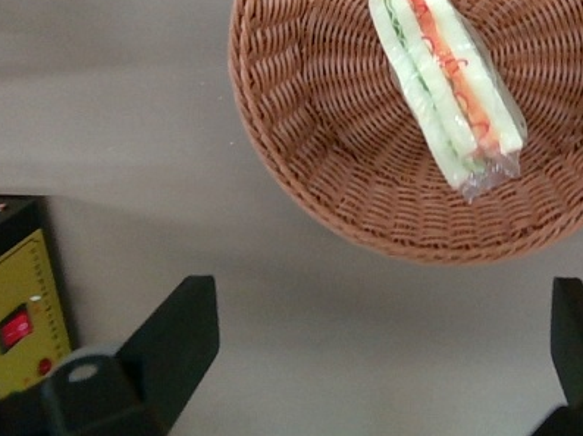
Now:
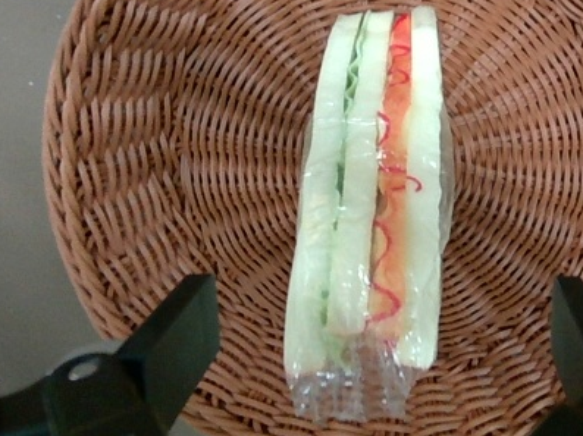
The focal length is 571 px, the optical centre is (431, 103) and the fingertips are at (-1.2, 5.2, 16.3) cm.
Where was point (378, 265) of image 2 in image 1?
[467, 114]
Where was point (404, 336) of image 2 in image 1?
[500, 138]
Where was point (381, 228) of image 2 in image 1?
[459, 95]
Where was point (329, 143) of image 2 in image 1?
[407, 70]
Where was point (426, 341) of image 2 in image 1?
[512, 134]
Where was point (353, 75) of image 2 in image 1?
[396, 25]
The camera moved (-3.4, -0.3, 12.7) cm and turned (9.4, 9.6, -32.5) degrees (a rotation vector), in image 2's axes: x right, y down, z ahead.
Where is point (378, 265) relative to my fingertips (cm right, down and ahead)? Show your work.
Same point in image 1: (467, 114)
Lens distortion: small
Corrected for the turn = (467, 114) rotated by (-9.4, -9.6, 32.5) degrees = (337, 196)
Disparity in y = 196 - 265 = -69 px
Pixels from centre = 196 - 103 = 93 px
Depth = (focal length * move down - pixels from centre * move ahead) / disparity = (571 * (-0.3) - 93 * 12.7) / (-69) = (-171.3 - 1181.1) / (-69) = -1352.4 / (-69) = 19.6 cm
Right of the camera = (x - centre x) * depth / focal length = (378 - 431) * 19.6 / 571 = -1.8 cm
Down from the camera = (y - centre y) * depth / focal length = (265 - 103) * 19.6 / 571 = 5.6 cm
Offset = (right, down, depth) - fingertips = (-1.8, 5.6, 19.6) - (-1.2, 5.2, 16.3) = (-0.6, 0.4, 3.3) cm
Between the fingers? no
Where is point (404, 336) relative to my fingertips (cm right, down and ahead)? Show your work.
Same point in image 1: (500, 138)
Lens distortion: small
Corrected for the turn = (500, 138) rotated by (-9.4, -9.6, 32.5) degrees = (353, 235)
Disparity in y = 235 - 336 = -101 px
Pixels from centre = 235 - 103 = 132 px
Depth = (focal length * move down - pixels from centre * move ahead) / disparity = (571 * (-0.3) - 132 * 12.7) / (-101) = (-171.3 - 1676.4) / (-101) = -1847.7 / (-101) = 18.3 cm
Right of the camera = (x - centre x) * depth / focal length = (404 - 431) * 18.3 / 571 = -0.9 cm
Down from the camera = (y - centre y) * depth / focal length = (336 - 103) * 18.3 / 571 = 7.5 cm
Offset = (right, down, depth) - fingertips = (-0.9, 7.5, 18.3) - (-1.2, 5.2, 16.3) = (0.3, 2.3, 2.0) cm
Between the fingers? no
